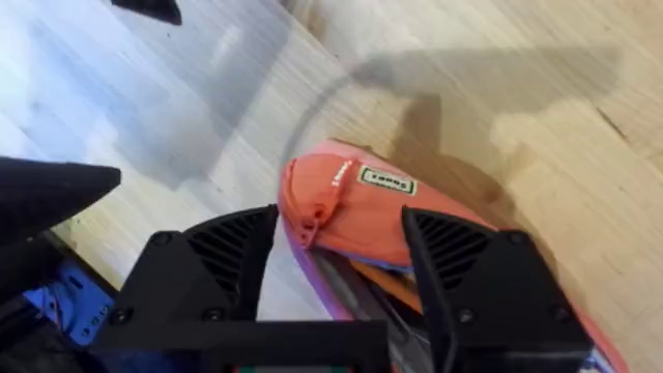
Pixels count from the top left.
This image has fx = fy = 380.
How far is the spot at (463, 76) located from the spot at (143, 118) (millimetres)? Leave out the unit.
242
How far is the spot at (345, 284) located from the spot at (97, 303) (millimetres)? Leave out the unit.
257
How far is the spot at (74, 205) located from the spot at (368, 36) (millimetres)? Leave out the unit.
200
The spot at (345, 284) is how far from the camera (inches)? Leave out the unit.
8.6
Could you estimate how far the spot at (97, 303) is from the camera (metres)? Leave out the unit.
0.342
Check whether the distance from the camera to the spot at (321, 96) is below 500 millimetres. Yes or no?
Yes
